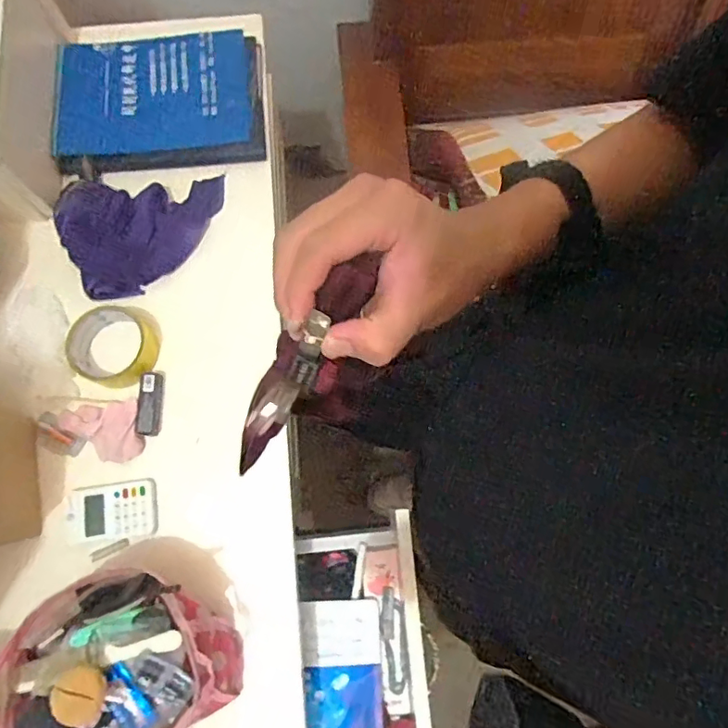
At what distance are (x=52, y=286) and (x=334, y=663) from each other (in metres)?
0.537

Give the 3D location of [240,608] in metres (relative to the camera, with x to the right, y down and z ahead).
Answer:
(-0.124, 0.246, 0.534)

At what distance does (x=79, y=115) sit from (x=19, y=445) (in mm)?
393

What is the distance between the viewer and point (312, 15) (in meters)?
0.990

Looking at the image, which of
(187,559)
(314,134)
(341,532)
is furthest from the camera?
(314,134)

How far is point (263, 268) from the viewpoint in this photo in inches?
26.13

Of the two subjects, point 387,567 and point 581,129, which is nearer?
point 387,567

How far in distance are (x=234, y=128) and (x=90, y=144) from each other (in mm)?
170

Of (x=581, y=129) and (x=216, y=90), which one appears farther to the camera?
(x=581, y=129)

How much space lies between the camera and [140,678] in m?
0.442

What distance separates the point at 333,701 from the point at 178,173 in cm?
63.5

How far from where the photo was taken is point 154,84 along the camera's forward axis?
65.2 centimetres

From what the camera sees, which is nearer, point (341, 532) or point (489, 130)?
point (341, 532)

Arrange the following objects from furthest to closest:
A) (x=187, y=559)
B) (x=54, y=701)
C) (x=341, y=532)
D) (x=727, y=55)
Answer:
1. (x=341, y=532)
2. (x=187, y=559)
3. (x=54, y=701)
4. (x=727, y=55)

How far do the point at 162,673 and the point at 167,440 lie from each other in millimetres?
227

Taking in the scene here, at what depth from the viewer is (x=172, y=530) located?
0.551 meters

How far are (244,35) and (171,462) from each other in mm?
530

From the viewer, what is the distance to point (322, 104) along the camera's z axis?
45.07 inches

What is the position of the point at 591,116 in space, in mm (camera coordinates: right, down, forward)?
(315, -344, 737)

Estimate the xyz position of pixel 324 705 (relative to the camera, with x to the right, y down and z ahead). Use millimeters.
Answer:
(-43, 374, 581)

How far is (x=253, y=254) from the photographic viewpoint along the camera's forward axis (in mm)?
662

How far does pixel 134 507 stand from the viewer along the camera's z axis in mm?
547

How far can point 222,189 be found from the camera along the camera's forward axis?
0.645 m
